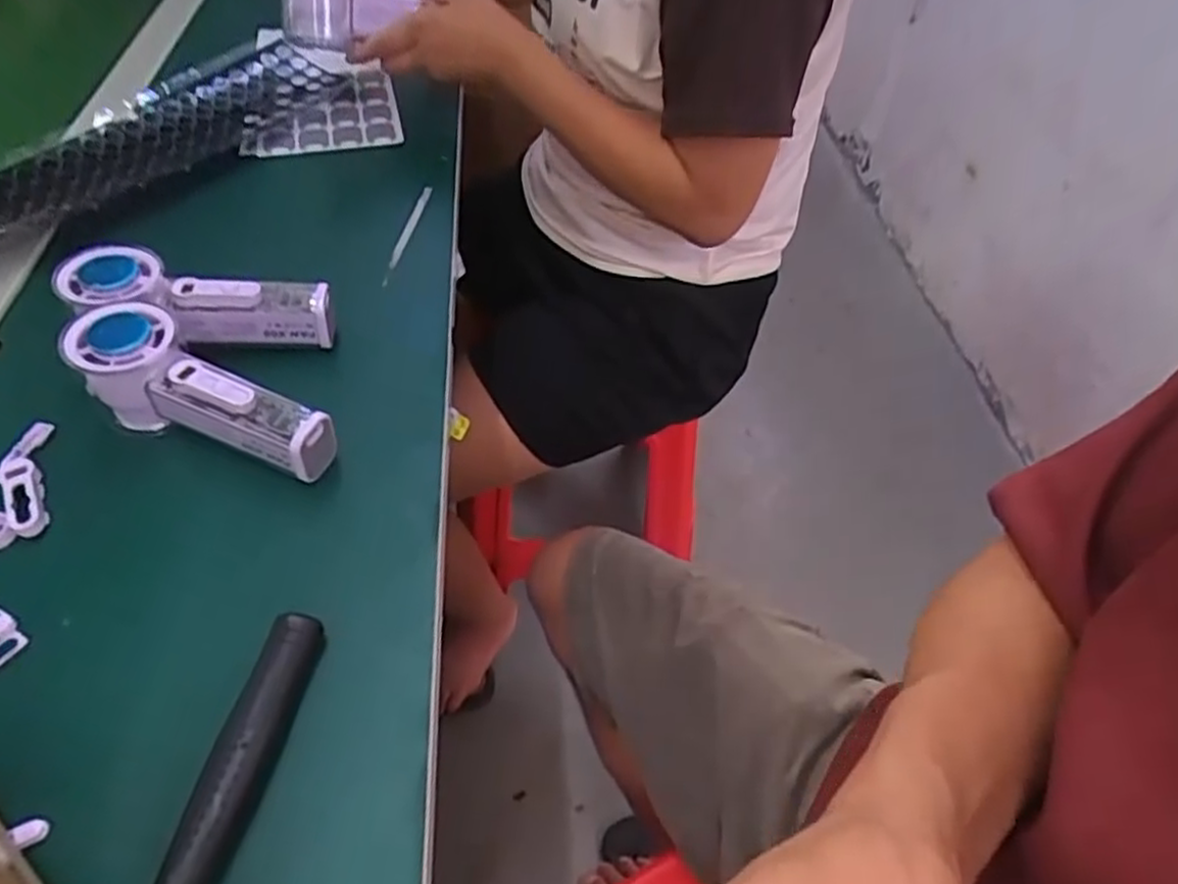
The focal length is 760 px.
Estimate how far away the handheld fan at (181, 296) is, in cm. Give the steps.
Edges: (52, 275), (335, 330)
Actual size ≈ 18.4 cm
Apparent size = √((335 − 52)² + (330 − 275)²) = 288 px
Depth = focal length × actual size ÷ apparent size = 760 × 18.4 ÷ 288 = 48.6 cm
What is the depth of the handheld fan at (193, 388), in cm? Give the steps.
Edges: (71, 321), (319, 479)
Actual size ≈ 17.0 cm
Apparent size = √((319 − 71)² + (479 − 321)²) = 294 px
Depth = focal length × actual size ÷ apparent size = 760 × 17.0 ÷ 294 = 43.9 cm
